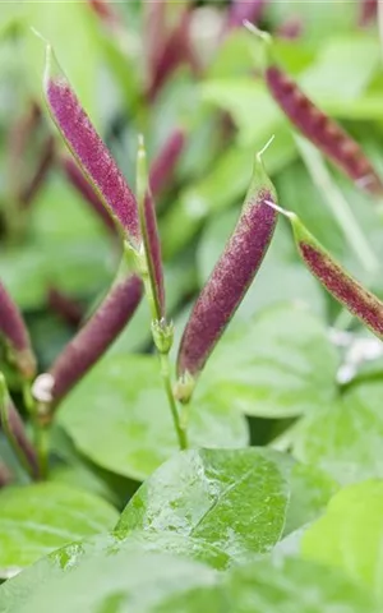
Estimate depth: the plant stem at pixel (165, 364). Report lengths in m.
0.304 meters
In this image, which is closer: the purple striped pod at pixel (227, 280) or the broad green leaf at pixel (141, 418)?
the purple striped pod
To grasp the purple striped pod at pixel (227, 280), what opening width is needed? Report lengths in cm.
0.8 centimeters
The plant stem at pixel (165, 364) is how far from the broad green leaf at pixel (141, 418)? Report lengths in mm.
48 millimeters
